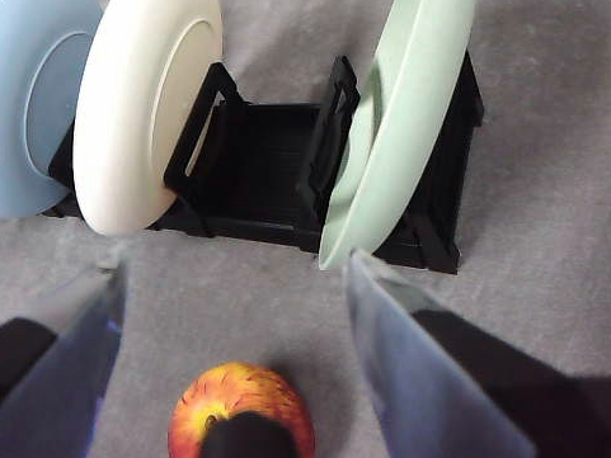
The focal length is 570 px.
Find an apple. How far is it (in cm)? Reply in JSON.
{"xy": [230, 390], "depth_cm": 29.4}
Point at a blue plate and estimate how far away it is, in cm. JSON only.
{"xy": [15, 93], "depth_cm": 39.3}
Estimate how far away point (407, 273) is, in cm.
35.4
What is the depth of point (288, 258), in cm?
39.8
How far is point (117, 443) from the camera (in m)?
0.379
